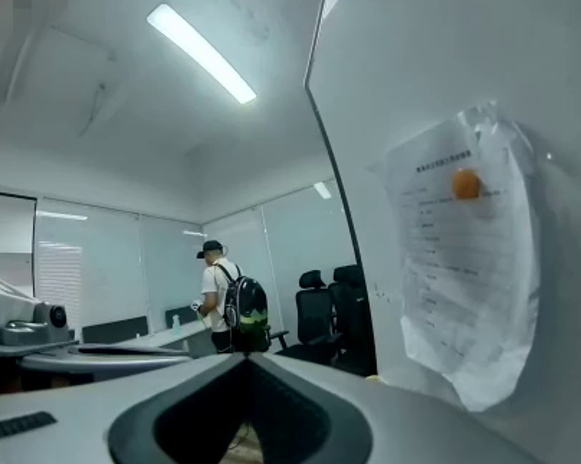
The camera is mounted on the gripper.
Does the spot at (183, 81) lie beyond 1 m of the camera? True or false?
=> true
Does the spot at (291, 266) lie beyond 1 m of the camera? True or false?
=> true
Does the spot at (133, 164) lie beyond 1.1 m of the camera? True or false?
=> true
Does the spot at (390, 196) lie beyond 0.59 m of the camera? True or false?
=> false
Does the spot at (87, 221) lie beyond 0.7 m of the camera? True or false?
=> true
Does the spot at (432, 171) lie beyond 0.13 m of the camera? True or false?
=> true
